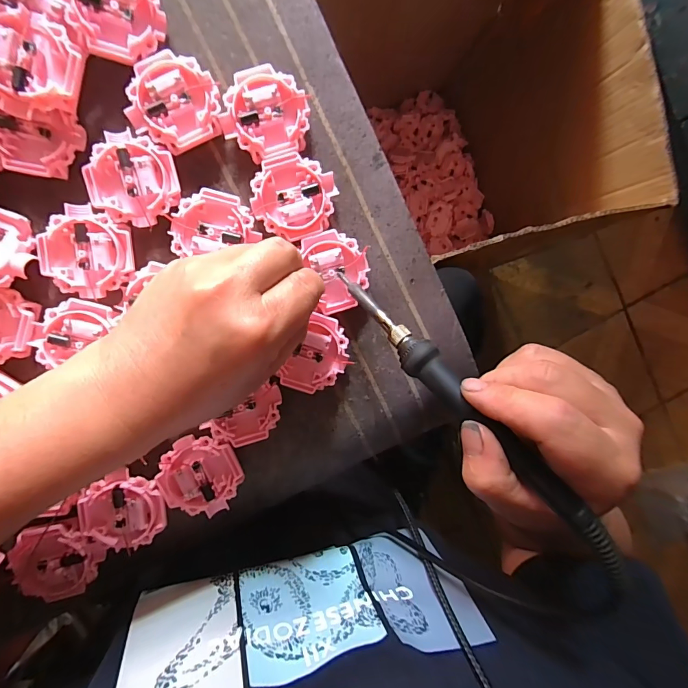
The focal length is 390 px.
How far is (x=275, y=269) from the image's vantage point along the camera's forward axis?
19.0 centimetres

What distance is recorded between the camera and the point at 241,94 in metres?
0.237

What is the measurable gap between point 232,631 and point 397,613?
97 mm

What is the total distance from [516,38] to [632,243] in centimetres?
63.2

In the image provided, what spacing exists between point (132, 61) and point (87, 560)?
12.50 inches

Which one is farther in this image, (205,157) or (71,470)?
(205,157)

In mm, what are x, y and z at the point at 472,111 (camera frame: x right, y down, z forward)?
(262, -472, 784)

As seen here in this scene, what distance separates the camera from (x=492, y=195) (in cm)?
82.9

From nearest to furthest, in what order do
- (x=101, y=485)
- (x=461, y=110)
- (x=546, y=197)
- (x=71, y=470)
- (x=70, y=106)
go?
(x=71, y=470) → (x=70, y=106) → (x=101, y=485) → (x=546, y=197) → (x=461, y=110)

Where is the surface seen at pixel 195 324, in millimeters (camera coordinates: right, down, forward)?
(-66, -9, 171)

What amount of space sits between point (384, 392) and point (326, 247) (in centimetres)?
11.0

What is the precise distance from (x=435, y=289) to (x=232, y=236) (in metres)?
0.144

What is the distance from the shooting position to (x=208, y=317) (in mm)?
170

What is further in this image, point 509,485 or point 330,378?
point 330,378

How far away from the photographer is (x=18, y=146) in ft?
0.752

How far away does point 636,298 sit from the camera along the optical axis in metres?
1.038

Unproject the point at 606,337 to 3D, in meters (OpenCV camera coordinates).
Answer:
(0.708, -0.017, 1.045)

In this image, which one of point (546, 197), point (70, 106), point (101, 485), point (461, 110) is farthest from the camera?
point (461, 110)

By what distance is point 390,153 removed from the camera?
79.5 cm

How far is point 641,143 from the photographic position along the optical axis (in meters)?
0.496

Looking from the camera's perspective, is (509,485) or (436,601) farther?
(436,601)

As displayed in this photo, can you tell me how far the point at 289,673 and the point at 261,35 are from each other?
0.377m

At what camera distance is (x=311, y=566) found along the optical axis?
272 millimetres
